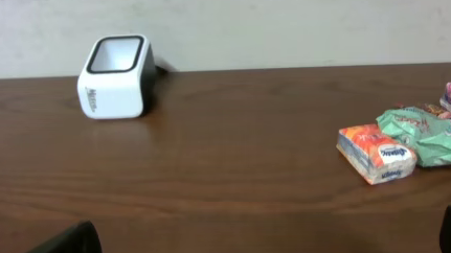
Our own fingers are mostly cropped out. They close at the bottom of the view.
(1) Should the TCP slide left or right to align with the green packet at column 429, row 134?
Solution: right
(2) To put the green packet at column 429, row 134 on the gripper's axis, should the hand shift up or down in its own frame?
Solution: down
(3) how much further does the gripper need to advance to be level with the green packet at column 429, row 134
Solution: 242 millimetres
